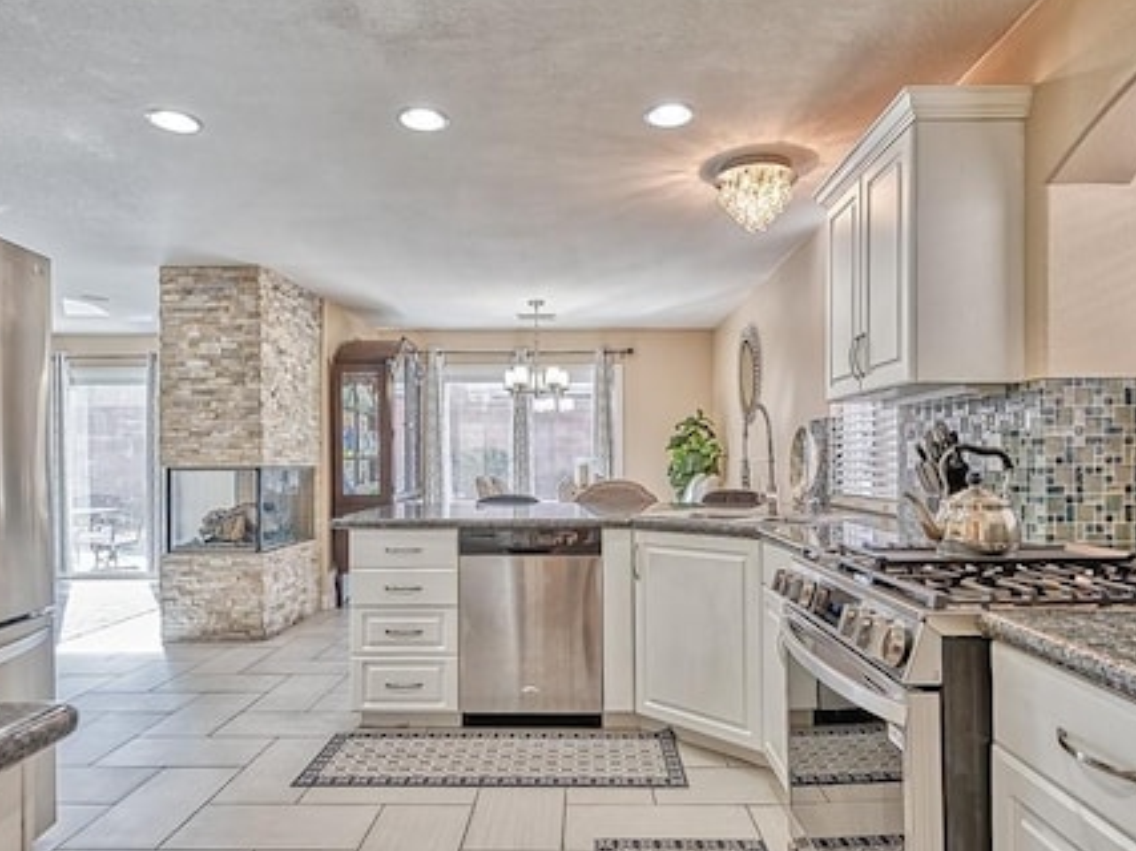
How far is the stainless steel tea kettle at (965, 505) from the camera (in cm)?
199.1
